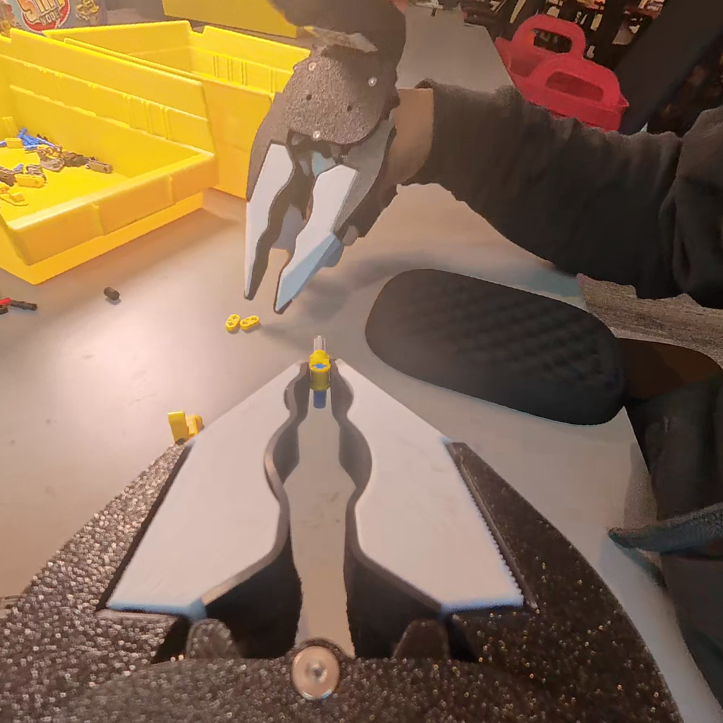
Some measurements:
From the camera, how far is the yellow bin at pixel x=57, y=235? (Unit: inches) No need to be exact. Close to 11 inches.
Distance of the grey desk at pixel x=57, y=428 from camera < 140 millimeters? No
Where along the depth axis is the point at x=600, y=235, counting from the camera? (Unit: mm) The depth is 386 millimeters.
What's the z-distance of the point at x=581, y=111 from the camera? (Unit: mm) Approximately 914 millimeters.
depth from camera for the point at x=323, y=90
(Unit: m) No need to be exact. That's 0.28 meters.
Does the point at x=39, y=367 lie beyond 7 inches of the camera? Yes
